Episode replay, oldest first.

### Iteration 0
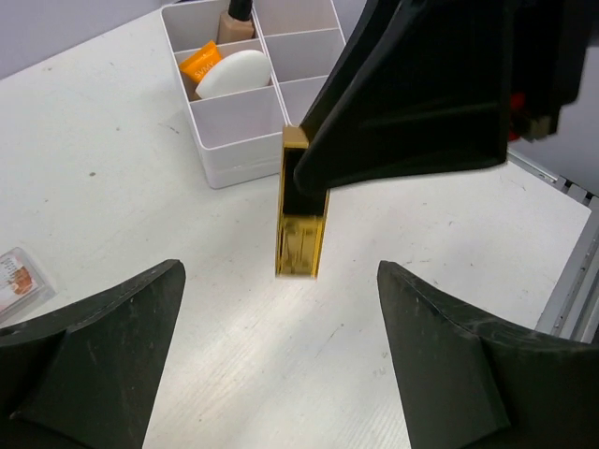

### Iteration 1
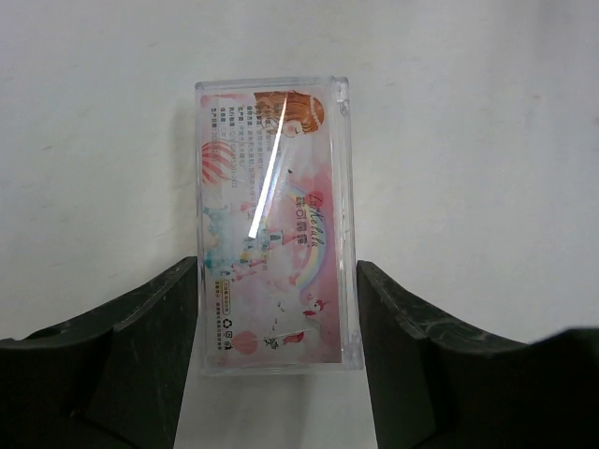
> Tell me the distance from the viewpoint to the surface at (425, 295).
It's 0.190 m away.
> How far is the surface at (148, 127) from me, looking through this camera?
0.166 m from the camera.
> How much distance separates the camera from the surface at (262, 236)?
I'd estimate 0.138 m.
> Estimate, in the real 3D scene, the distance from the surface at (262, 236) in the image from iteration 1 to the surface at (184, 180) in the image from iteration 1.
My estimate is 0.054 m.
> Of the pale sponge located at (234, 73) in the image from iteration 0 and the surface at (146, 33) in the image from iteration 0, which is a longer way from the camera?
The surface at (146, 33) in the image from iteration 0 is further away.
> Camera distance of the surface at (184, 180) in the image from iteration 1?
Estimated at 0.167 m.
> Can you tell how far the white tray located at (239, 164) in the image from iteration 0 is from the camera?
Depth: 0.404 m.
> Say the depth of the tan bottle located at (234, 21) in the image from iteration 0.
0.386 m or so.
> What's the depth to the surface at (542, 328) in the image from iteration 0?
Approximately 0.380 m.
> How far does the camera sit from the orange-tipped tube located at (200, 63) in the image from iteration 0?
Maybe 0.383 m.
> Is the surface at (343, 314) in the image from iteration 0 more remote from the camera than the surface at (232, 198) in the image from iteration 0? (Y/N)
N
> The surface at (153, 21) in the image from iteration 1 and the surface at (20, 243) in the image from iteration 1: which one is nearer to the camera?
I'd say the surface at (20, 243) in the image from iteration 1.
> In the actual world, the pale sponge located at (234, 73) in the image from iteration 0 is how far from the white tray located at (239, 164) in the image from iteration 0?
That's roughly 0.093 m.
